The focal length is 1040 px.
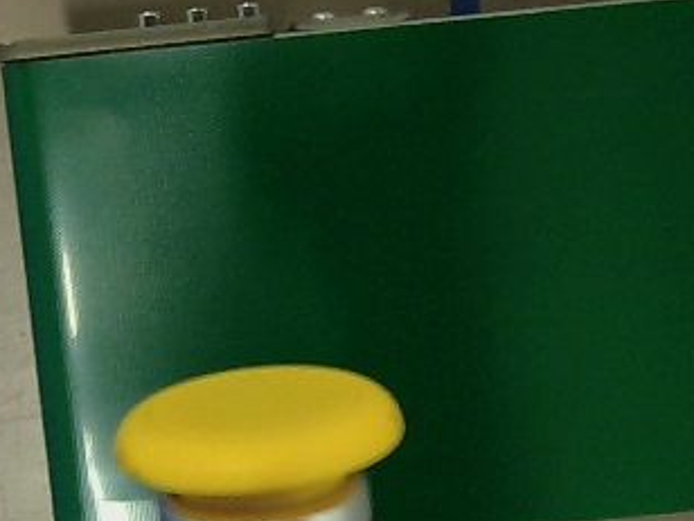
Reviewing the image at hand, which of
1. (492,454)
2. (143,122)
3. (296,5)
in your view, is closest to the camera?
(143,122)

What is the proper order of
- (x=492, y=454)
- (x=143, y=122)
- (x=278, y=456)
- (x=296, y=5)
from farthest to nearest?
1. (x=296, y=5)
2. (x=492, y=454)
3. (x=143, y=122)
4. (x=278, y=456)

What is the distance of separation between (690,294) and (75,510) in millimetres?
193

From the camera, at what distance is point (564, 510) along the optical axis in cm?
32.3

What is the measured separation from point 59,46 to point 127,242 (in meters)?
0.06

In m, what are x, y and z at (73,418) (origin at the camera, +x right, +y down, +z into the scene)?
(-0.082, 0.047, 0.306)

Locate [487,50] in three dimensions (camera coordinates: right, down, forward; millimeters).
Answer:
(39, -59, 301)

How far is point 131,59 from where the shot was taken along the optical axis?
0.29 m

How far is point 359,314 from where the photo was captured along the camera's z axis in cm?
30.9

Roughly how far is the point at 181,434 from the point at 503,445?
0.627ft

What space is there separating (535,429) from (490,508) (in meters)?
0.03

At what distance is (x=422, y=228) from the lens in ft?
1.01

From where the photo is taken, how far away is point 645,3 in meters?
0.30

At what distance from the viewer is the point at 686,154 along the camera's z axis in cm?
31.2

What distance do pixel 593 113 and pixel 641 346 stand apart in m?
0.07

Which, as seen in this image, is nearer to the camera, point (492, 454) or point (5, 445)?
point (492, 454)

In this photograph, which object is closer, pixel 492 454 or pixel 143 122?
pixel 143 122

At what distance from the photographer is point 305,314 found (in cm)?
30.8

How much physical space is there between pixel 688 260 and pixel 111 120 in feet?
0.56

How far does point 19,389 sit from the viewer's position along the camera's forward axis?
1.225 ft

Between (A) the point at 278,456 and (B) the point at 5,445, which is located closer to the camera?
(A) the point at 278,456

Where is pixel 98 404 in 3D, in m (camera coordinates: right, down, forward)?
(-0.074, 0.043, 0.306)

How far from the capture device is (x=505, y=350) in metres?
0.32
